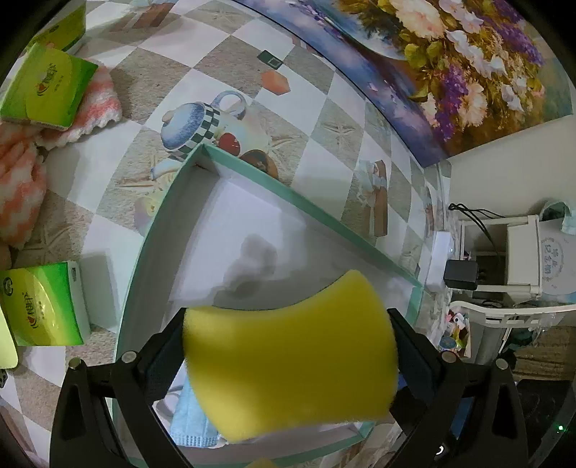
From the viewpoint of this photo, the spot at (390, 274) is 24 centimeters away.
Judging by eye, the spot at (380, 286) is 24 centimeters from the camera.
The range from the camera to the spot at (137, 174) is 11 centimeters.
The distance separating the spot at (380, 286) and the spot at (137, 174) is roughly 26 centimeters.
In terms of distance to the camera, between the spot at (133, 225) and the spot at (312, 408) the larger belongs to the spot at (133, 225).
